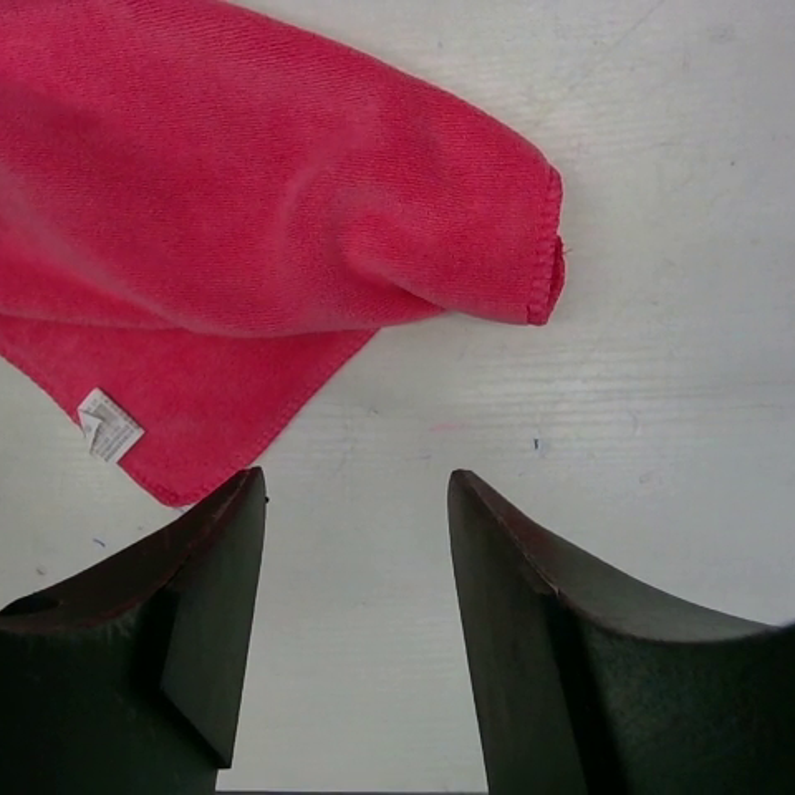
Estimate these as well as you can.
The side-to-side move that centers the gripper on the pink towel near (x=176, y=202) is 6.0 cm left.
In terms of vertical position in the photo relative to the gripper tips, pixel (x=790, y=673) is further down.
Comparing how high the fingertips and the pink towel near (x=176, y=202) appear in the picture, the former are lower.
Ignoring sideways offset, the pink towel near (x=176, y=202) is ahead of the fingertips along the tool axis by 10.9 cm.
